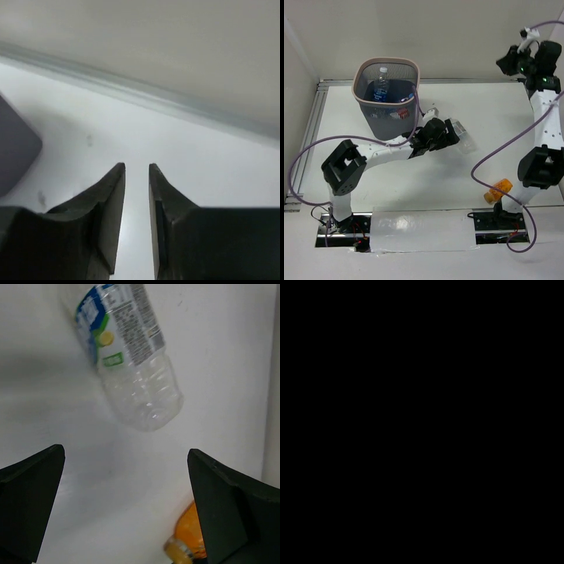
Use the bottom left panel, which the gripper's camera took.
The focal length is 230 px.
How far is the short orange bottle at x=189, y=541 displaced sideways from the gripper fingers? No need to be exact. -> Right: 3 in
